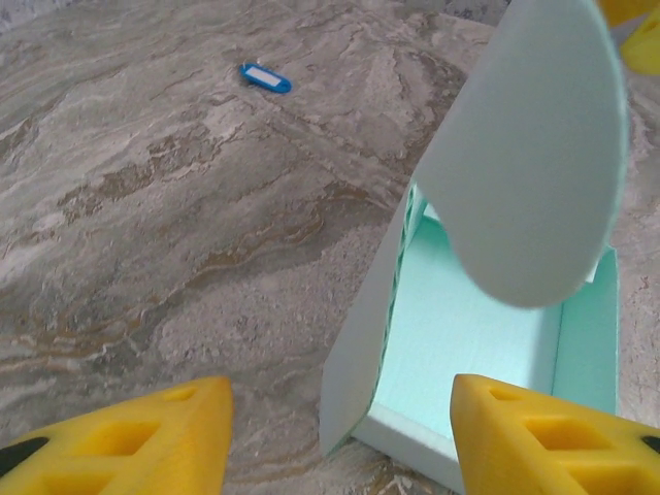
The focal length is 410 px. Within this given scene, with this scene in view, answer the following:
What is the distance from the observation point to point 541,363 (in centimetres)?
21.4

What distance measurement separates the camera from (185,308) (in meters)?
0.211

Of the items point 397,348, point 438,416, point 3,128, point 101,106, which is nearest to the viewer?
point 438,416

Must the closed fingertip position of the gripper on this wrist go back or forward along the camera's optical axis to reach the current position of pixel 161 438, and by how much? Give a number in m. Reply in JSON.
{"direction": "back", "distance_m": 0.029}

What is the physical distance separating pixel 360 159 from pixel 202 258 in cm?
14.3

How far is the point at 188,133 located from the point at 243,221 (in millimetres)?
101

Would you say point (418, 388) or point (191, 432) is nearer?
point (191, 432)

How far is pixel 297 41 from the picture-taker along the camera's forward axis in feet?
1.397

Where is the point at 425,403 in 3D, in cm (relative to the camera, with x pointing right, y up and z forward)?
(4.3, -7.4, 19.2)

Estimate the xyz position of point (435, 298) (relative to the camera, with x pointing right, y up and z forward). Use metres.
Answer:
(0.058, -0.029, 0.232)

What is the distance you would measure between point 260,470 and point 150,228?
15.2cm

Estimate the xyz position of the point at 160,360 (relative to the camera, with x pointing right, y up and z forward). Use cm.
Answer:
(-8.3, -5.4, 19.2)

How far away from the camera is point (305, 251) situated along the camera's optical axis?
24.6cm

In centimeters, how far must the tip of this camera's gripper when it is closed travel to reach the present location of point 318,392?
10.5

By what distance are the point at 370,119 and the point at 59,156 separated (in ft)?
0.773

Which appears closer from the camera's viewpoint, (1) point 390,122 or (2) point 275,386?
(2) point 275,386

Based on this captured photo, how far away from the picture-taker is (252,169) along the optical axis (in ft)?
0.942

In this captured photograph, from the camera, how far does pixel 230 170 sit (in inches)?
11.20

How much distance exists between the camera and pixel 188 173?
27.7 cm

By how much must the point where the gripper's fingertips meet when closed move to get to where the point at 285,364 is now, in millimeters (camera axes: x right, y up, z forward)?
(-26, -22, 106)

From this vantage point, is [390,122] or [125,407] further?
[390,122]

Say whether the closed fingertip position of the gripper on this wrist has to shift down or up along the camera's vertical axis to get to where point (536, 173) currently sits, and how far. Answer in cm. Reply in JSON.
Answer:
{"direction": "up", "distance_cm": 4.4}

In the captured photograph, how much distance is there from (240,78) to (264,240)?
0.635ft

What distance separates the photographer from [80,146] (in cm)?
28.1

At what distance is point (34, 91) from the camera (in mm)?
316

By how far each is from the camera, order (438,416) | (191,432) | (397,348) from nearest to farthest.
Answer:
(191,432)
(438,416)
(397,348)

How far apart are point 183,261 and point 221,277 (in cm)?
2.5
